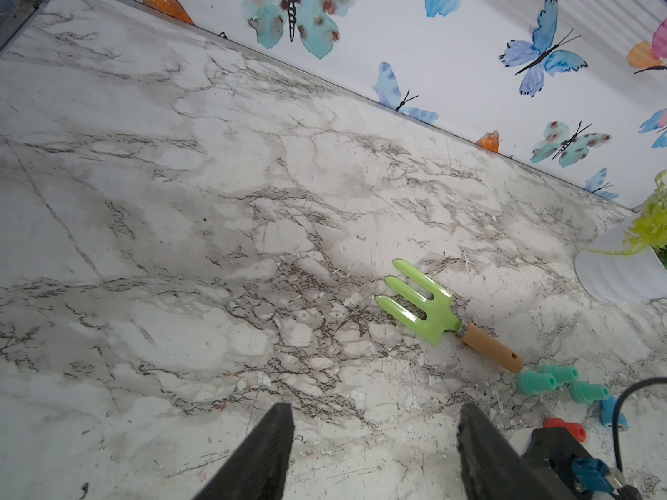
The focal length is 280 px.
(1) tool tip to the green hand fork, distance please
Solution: Approximately 9.9in
